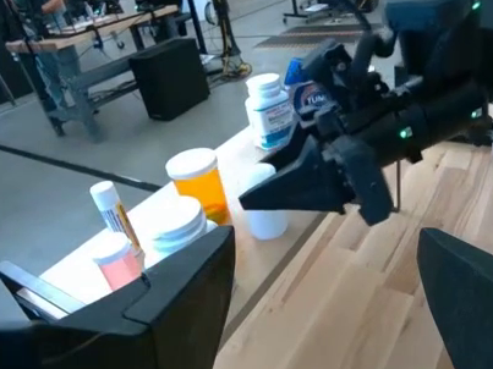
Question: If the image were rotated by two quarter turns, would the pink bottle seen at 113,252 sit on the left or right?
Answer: right

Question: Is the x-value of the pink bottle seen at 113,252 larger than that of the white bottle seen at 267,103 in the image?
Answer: no

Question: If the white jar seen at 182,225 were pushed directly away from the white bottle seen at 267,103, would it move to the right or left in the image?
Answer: left

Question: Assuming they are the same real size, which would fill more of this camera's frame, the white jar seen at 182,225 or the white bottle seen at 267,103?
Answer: the white jar

